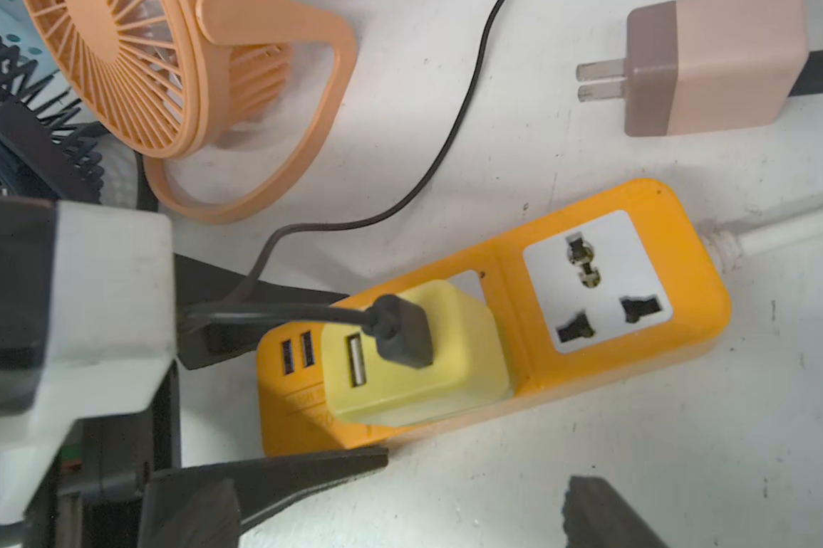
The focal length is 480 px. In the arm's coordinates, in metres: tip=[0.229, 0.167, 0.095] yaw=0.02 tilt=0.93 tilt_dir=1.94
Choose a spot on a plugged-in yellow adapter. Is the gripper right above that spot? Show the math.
Plugged-in yellow adapter: pixel (430, 377)
Where the gripper would land: (480, 469)
Offset right in the picture ~ 0.004 m
Offset up in the picture ~ 0.023 m
Picture right, in the arm's axes = (cos(yaw), sin(yaw)) = (cos(0.02), sin(0.02)) = (1.000, 0.020)
Picture up, in the arm's axes = (-sin(yaw), cos(yaw)) = (-0.020, 1.000)
Move = offset right * picture right + offset up * picture up = 0.004 * (1.000, 0.020) + 0.023 * (-0.020, 1.000) = (0.004, 0.023) m
Goal = tip + move = (0.229, 0.167) + (0.004, 0.023) = (0.233, 0.190) m
Distance to move = sqrt(0.004**2 + 0.023**2) = 0.023 m
Lined up (within 0.02 m)? 0.023 >= 0.02, so no
